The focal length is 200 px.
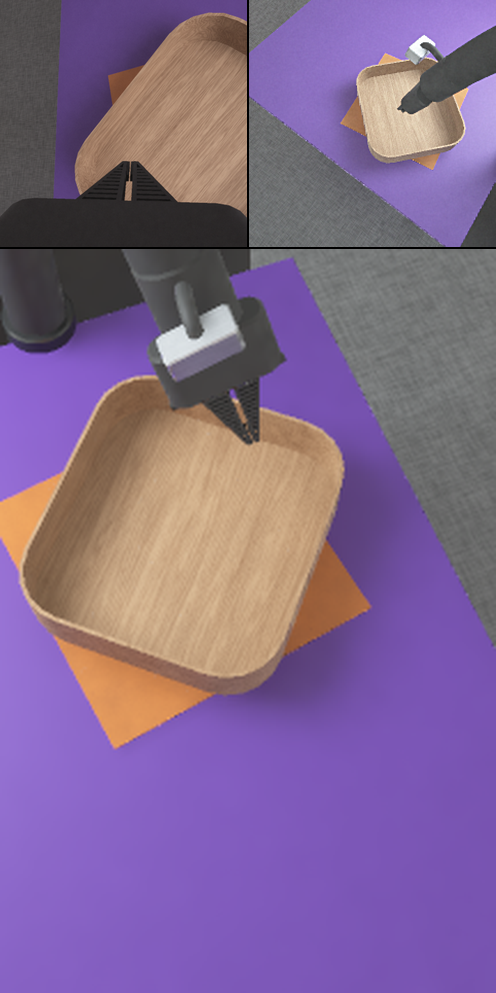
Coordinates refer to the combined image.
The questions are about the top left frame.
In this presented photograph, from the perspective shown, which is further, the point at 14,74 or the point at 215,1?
the point at 14,74

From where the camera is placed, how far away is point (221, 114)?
0.299 m

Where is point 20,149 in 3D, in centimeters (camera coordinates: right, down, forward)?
(-67.0, 17.0, 133.6)

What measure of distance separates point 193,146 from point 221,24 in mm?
178

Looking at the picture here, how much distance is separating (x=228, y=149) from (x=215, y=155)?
0.019m

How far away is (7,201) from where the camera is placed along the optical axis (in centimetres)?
130.5

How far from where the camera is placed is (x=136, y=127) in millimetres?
336

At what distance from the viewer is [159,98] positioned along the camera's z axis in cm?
33.1

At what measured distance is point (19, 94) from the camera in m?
1.411

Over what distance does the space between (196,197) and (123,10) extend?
1.165 feet

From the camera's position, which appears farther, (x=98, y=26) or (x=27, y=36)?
(x=27, y=36)

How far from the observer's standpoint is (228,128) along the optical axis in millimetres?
293

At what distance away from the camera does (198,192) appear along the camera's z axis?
292mm

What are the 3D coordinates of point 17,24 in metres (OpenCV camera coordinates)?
(-0.791, -0.739, 1.525)

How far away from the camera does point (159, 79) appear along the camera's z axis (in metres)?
0.336

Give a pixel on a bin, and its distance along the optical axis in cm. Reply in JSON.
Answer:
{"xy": [209, 123], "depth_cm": 30.2}

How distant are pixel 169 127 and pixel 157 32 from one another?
17.4 centimetres
